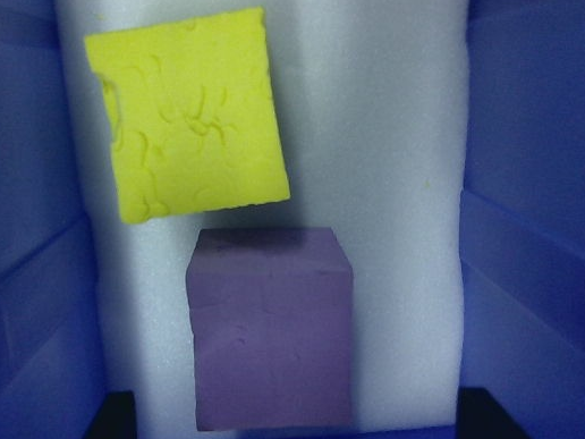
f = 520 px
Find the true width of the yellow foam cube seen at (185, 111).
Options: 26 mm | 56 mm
56 mm
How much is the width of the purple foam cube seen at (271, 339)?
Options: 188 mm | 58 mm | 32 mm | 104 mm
58 mm
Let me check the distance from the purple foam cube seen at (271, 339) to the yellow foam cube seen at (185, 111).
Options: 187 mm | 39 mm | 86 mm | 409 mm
86 mm
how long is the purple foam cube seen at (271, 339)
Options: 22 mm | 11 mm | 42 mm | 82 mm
82 mm
